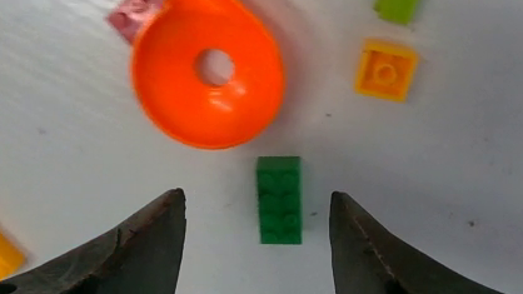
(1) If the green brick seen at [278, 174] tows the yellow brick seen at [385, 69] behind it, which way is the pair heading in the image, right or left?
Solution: left
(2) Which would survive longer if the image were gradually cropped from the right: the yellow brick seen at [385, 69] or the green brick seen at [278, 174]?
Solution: the green brick
